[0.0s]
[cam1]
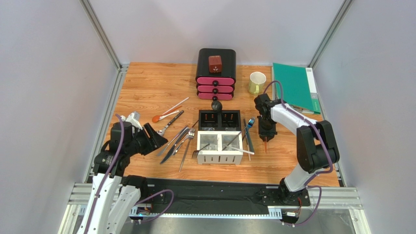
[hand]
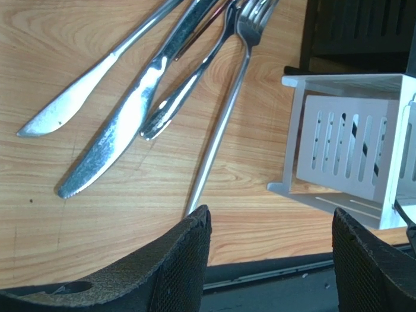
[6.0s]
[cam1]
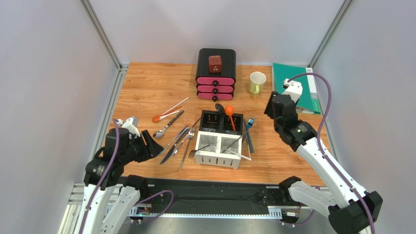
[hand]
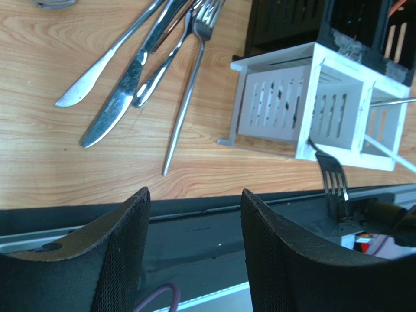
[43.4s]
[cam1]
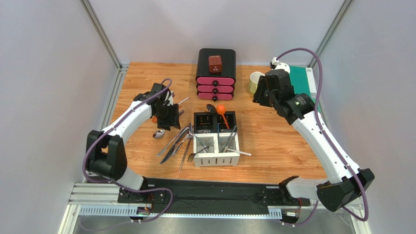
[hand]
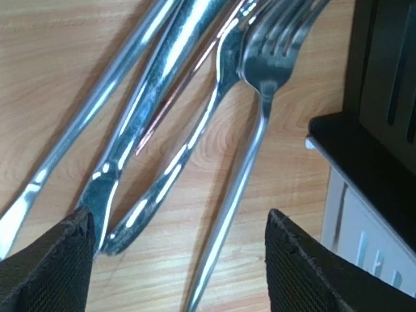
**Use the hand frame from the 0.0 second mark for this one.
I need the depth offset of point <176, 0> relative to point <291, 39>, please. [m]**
-0.061 meters

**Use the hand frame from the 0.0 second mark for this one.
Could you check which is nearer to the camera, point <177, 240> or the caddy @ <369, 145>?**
point <177, 240>

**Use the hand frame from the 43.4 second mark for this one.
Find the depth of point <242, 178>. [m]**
0.259 meters

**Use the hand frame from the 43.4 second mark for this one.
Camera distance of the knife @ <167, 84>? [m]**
0.221 meters

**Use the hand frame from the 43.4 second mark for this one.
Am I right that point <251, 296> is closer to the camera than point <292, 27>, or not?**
no

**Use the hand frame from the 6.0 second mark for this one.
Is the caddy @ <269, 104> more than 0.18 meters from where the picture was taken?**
yes

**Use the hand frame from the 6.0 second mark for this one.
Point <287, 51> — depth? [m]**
0.289 meters

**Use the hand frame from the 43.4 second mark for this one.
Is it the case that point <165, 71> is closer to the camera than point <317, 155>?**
yes

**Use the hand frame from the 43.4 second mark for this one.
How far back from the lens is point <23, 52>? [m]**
0.196 meters

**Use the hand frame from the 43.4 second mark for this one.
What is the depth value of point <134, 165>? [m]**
0.243 meters

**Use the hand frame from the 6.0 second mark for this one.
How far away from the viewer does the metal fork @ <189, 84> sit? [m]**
0.336 meters

